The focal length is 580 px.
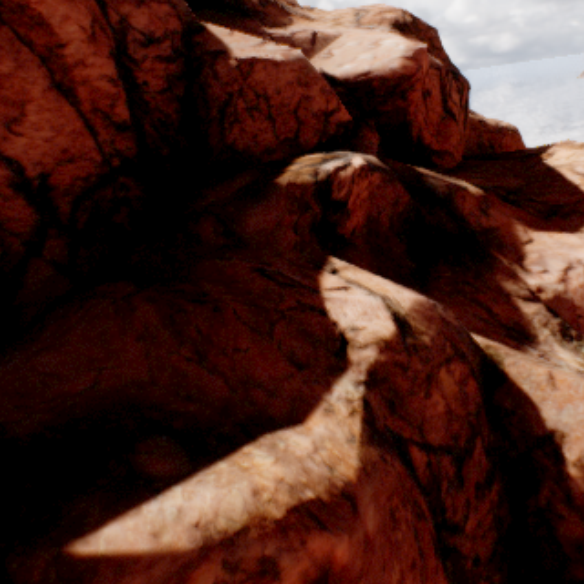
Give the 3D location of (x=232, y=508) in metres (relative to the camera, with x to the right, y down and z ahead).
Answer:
(-0.68, 2.55, 7.72)

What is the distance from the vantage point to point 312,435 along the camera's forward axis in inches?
385

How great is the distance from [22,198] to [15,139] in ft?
4.98

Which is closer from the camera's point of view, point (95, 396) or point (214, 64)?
point (95, 396)

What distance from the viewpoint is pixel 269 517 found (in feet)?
25.5

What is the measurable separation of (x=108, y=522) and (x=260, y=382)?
4240mm

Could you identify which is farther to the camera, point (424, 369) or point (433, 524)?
point (424, 369)

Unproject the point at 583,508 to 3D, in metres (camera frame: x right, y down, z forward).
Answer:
(5.82, 4.20, 12.08)

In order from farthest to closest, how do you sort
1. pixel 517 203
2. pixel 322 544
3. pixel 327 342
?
pixel 517 203, pixel 327 342, pixel 322 544

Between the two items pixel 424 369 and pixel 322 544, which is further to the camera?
pixel 424 369

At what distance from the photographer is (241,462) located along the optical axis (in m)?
8.65

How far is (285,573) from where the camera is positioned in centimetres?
751

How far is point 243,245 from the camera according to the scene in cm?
1571

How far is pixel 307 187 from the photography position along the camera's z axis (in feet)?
53.2

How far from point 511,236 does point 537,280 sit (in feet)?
8.04

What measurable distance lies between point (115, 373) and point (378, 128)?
16423 millimetres

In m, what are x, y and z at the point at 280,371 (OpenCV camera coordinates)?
(-0.18, 1.37, 11.20)

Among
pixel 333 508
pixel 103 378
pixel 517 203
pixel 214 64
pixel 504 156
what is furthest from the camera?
pixel 504 156

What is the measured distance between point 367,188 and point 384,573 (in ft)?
34.4

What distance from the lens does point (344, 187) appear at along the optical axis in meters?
16.1

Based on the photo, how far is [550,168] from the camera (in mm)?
23699

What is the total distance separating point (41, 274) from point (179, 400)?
285 inches

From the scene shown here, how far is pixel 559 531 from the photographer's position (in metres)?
12.4
